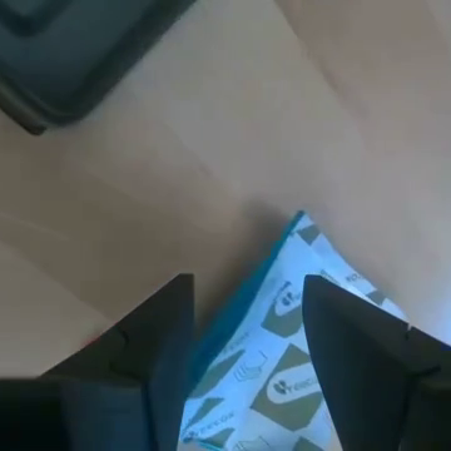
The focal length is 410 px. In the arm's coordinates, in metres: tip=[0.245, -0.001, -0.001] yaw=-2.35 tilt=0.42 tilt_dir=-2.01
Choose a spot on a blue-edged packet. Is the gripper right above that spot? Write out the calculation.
Blue-edged packet: pixel (277, 363)
Where the gripper would land: (243, 284)
Offset right in the picture ~ 0.010 m
Offset up in the picture ~ -0.026 m
Picture right, in the arm's axes = (cos(yaw), sin(yaw)) = (cos(-2.35), sin(-2.35)) = (-0.703, -0.711)
Picture up, in the arm's axes = (-sin(yaw), cos(yaw)) = (0.711, -0.703)
Move = offset right * picture right + offset up * picture up = 0.010 * (-0.703, -0.711) + (-0.026) * (0.711, -0.703) = (-0.026, 0.011) m
Goal = tip + move = (0.245, -0.001) + (-0.026, 0.011) = (0.219, 0.010) m
Length of the move = sqrt((-0.026)**2 + 0.011**2) = 0.028 m
Lined up (within 0.02 m)? 0.028 >= 0.02, so no
